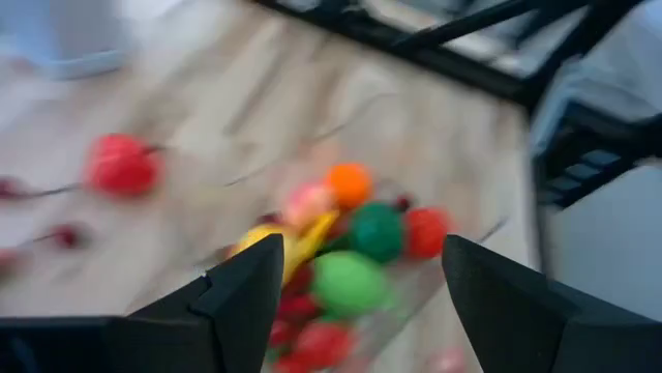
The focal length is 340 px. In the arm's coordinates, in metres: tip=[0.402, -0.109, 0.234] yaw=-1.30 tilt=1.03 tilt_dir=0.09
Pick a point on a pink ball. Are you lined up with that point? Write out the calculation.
Pink ball: pixel (308, 202)
Going straight down, the gripper lands at: (267, 369)
Gap right in the picture ≈ 0.015 m
Gap up in the picture ≈ 0.133 m
Picture right, in the arm's axes = (cos(yaw), sin(yaw)) = (cos(-1.30), sin(-1.30)) = (0.267, -0.964)
Picture up, in the arm's axes = (-sin(yaw), cos(yaw)) = (0.964, 0.267)
Move = gap right × picture right + gap up × picture up = 0.015 × (0.267, -0.964) + 0.133 × (0.964, 0.267) = (0.132, 0.021) m
Goal = tip + move = (0.402, -0.109) + (0.132, 0.021) = (0.534, -0.088) m
Length of the move = √(0.132² + 0.021²) = 0.134 m
Lined up (within 0.02 m)? 0.134 ≥ 0.02, so no
